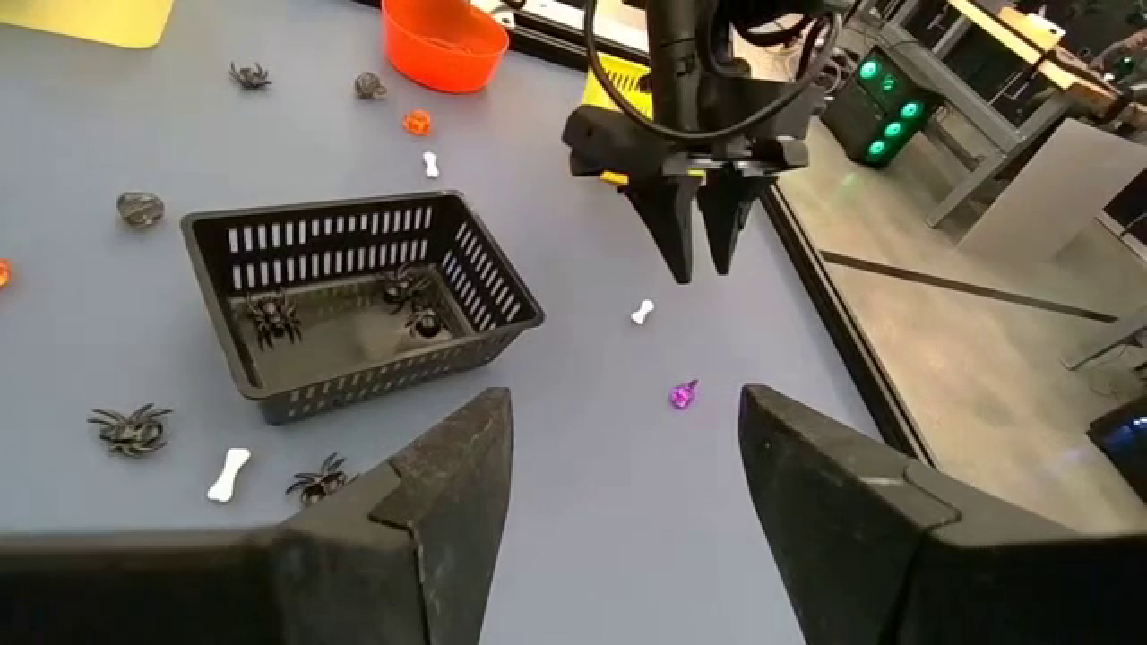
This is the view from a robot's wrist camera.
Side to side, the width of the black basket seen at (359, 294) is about 10.8 cm.
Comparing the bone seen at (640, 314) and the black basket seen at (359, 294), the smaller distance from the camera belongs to the black basket.
